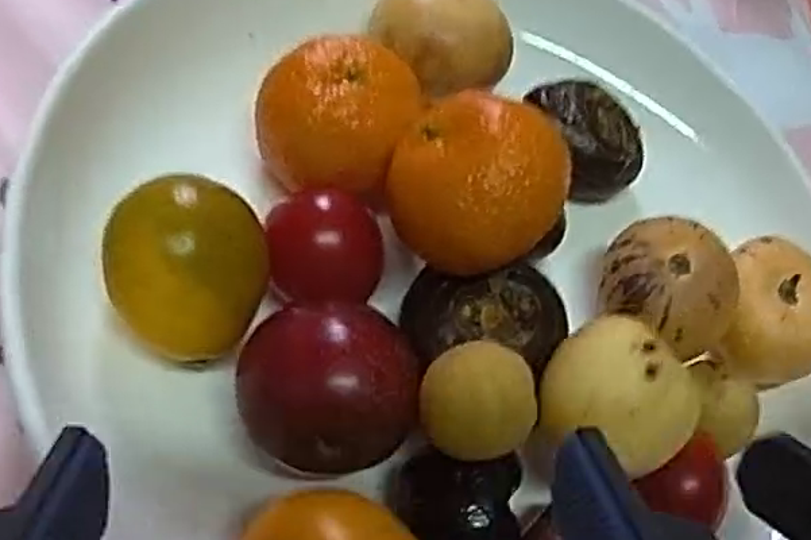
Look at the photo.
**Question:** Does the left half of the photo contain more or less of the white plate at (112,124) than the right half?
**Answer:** more

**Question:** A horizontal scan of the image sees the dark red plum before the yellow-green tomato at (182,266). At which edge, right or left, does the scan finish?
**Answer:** left

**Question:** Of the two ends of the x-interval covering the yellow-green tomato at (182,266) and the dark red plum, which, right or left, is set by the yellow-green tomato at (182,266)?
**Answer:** left

